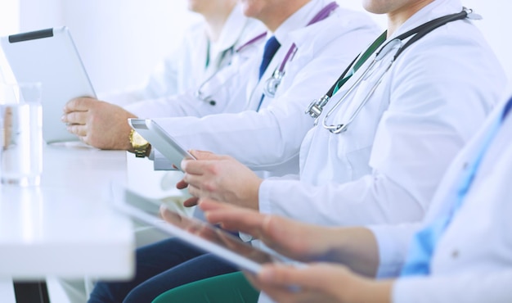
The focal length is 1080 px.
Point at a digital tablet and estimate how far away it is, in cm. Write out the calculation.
Location: (194, 231)
Endpoints: (112, 193), (298, 264)
Span in pixels = √((298 − 112)² + (264 − 193)²) = 199 px
Actual span ≈ 22.9 cm
Distance from the camera = focal length × actual span ÷ span in pixels = 1080 × 22.9 ÷ 199 = 124.3 cm
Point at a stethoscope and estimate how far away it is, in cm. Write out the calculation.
Location: (378, 56)
Endpoints: (314, 124), (464, 7)
Span in pixels = √((464 − 314)² + (124 − 7)²) = 190 px
Actual span ≈ 28.8 cm
Distance from the camera = focal length × actual span ÷ span in pixels = 1080 × 28.8 ÷ 190 = 163.7 cm
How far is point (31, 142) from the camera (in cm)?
152.4
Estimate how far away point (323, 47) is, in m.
2.09
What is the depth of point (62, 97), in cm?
209.3
